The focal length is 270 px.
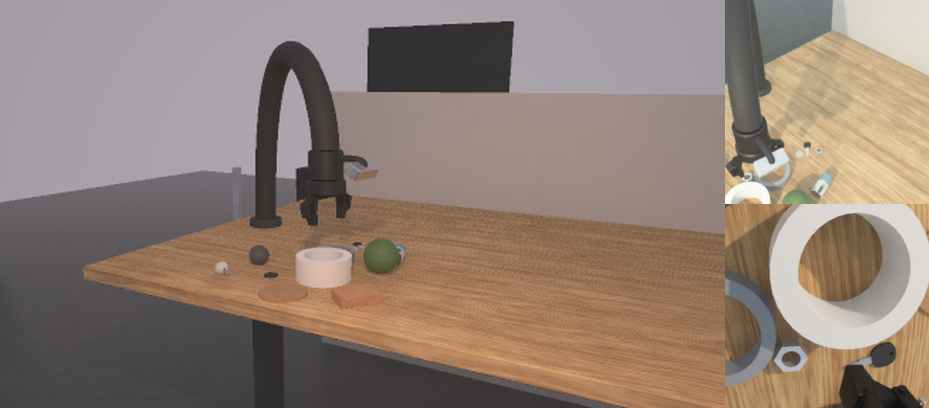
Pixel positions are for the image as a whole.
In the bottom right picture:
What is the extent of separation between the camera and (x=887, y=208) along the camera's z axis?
0.155 meters

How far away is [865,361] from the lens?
0.253m

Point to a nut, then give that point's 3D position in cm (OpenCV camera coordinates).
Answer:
[790,362], at (-3.2, 5.0, 23.3)

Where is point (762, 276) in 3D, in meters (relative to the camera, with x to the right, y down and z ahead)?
(-0.050, -0.023, 0.204)

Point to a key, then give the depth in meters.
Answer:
(878, 356), 0.253 meters

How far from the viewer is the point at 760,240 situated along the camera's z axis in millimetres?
192

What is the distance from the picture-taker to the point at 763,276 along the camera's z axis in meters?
0.204

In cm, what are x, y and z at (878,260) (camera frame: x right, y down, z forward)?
(4.4, -3.8, 21.9)

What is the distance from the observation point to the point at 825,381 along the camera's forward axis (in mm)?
256

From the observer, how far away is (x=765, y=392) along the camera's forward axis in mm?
248

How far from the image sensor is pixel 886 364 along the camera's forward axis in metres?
0.260

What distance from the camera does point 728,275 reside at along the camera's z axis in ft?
0.605
